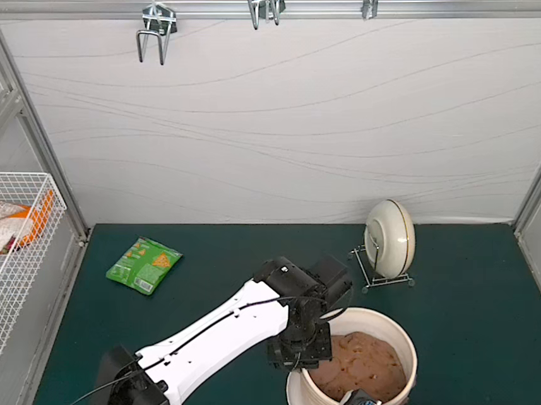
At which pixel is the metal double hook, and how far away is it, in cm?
(158, 18), 79.7 cm
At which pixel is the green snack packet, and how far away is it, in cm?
(143, 267), 111.4 cm
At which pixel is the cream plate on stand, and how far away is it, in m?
(389, 235), 0.990 m
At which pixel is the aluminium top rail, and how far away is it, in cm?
(131, 8), 79.6 cm
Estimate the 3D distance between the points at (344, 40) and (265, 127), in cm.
25.4
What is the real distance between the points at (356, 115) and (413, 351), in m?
0.524
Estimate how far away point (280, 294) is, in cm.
56.5
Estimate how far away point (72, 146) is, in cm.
106.5
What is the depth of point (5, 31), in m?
0.879
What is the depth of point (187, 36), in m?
0.875
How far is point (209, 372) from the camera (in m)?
0.520
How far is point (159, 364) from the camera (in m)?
0.484
